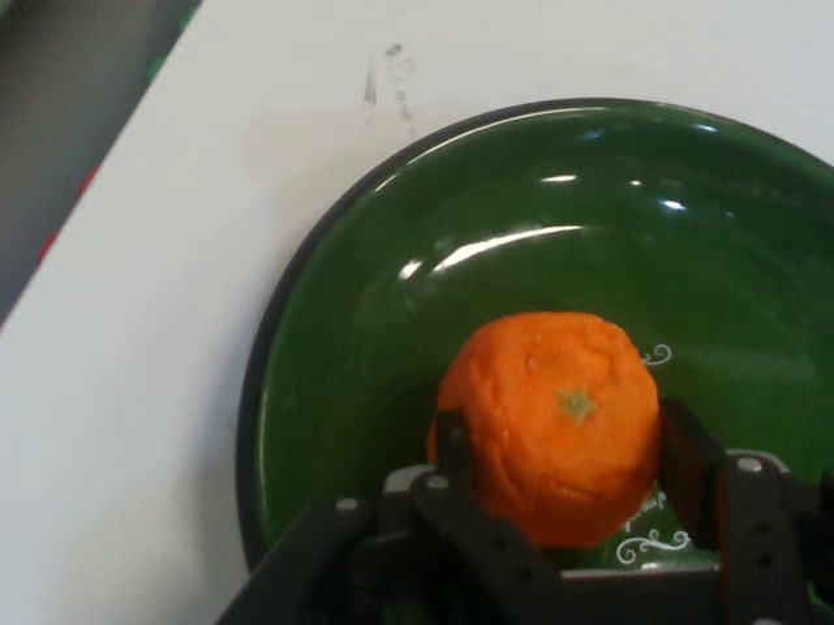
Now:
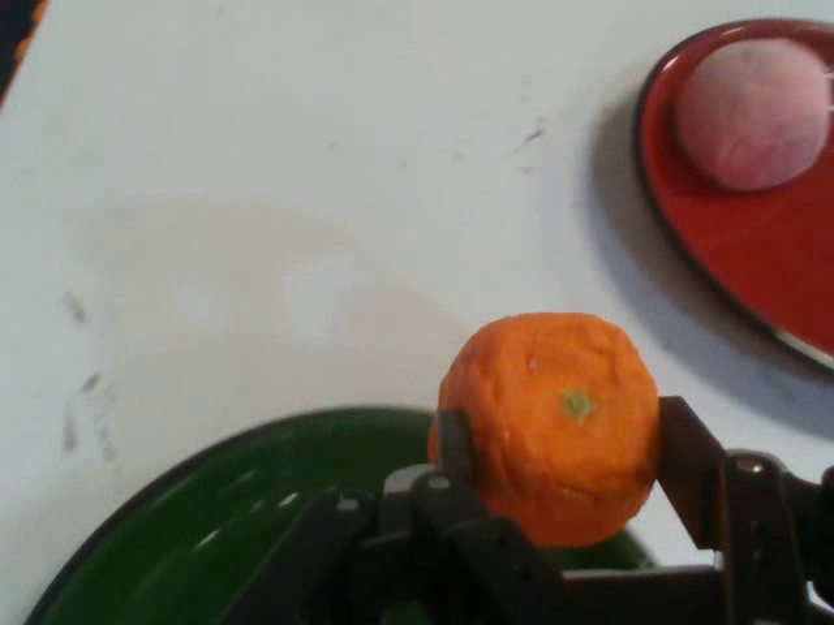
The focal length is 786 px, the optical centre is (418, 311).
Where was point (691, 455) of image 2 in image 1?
on the gripper
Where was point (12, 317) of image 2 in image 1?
out of view
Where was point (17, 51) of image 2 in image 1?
out of view
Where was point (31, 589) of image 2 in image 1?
[321, 212]
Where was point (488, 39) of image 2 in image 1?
out of view
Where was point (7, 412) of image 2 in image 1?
[313, 55]
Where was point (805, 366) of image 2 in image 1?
out of view
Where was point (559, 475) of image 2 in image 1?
moved
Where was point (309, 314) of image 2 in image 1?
[619, 33]
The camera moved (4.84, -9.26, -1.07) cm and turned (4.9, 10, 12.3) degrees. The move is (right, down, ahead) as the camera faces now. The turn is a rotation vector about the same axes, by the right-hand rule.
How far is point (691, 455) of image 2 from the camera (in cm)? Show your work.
Match in image 1: it moves with the camera, so can't triangulate
Depth ≈ 15.4 cm
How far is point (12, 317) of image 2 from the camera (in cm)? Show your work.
Match in image 1: out of view, so can't triangulate
Depth ≈ 32.0 cm
